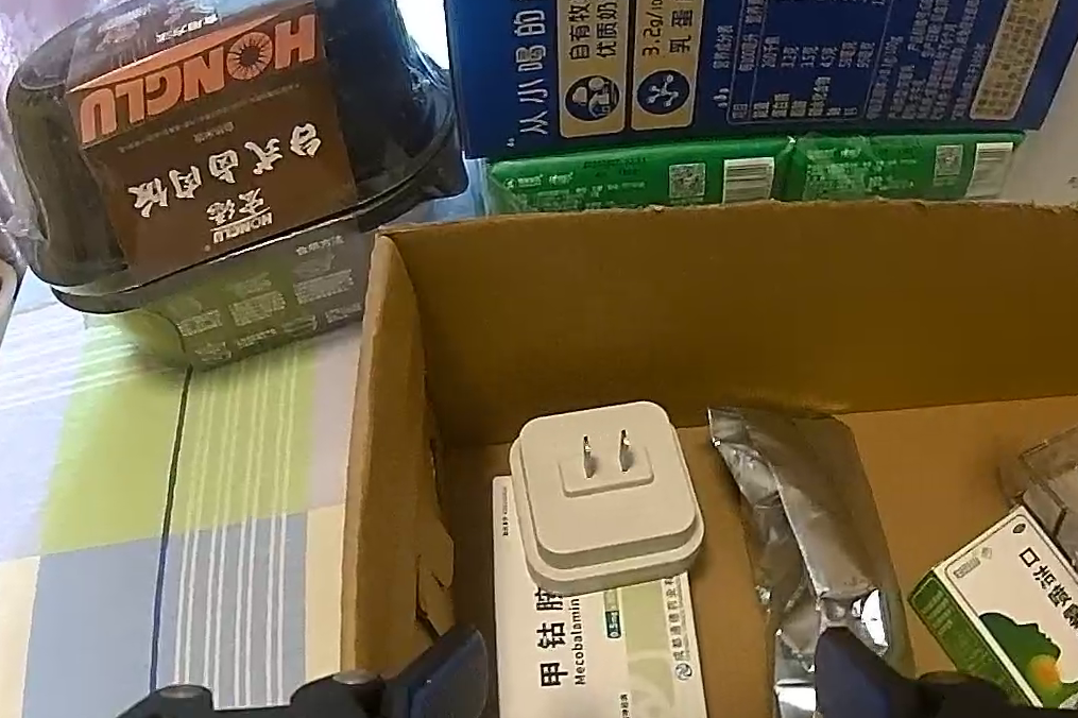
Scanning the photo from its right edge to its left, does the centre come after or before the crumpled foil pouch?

after

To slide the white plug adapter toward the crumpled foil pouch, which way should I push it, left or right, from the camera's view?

right

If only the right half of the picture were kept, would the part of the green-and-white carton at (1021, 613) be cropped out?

no

